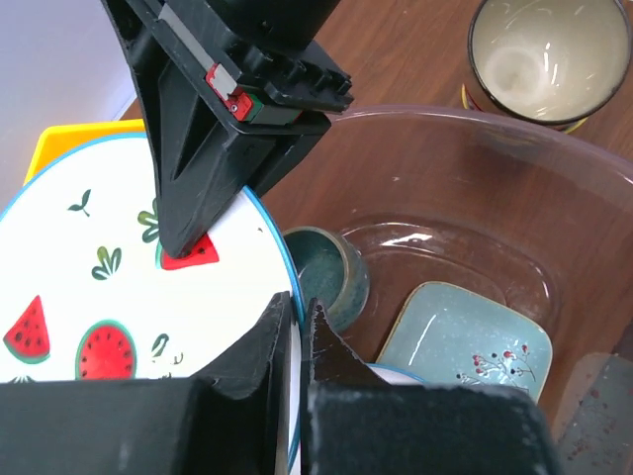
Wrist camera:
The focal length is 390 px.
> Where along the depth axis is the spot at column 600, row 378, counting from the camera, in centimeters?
Around 33.9 cm
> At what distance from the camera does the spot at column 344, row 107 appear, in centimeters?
Around 16.4 cm
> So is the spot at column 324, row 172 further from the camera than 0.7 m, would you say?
Nope
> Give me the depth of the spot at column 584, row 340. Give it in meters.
Around 0.352 m
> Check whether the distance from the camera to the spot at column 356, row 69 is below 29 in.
Yep
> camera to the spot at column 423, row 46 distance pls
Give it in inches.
Around 19.3 in
